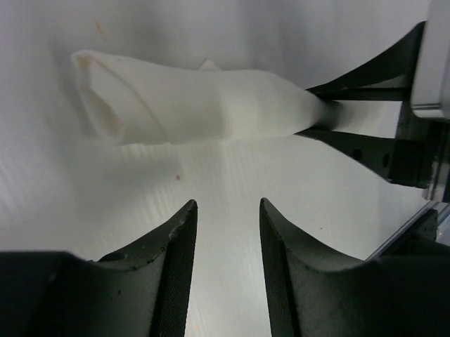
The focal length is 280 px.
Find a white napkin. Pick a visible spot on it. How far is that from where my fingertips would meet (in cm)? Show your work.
Where the fingertips would meet: pixel (225, 204), depth ~ 14.9 cm
White napkin: pixel (138, 101), depth ~ 14.4 cm
Forward = object depth - fingertip depth = 14.4 - 14.9 = -0.5 cm
Right of the fingertips ~ -4.6 cm
Down from the fingertips ~ -5.4 cm
Straight-line distance = sqrt(forward**2 + right**2 + down**2) = sqrt((-0.5)**2 + (-4.6)**2 + (-5.4)**2) = 7.1 cm
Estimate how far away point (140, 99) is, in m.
0.14
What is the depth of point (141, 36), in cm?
15.9
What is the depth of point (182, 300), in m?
0.10
